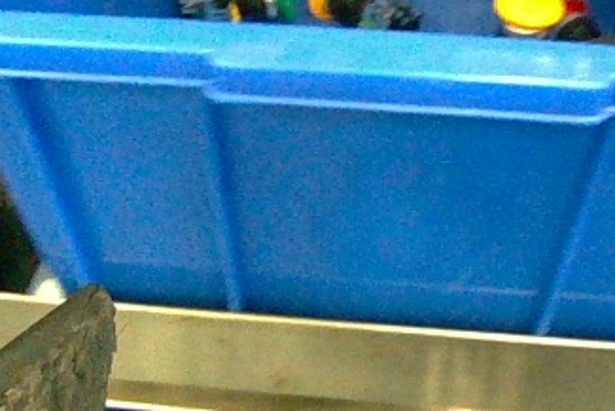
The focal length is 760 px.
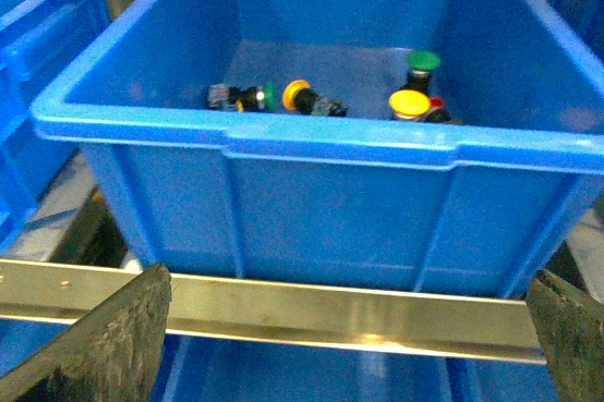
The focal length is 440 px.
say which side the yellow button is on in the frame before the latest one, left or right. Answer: right
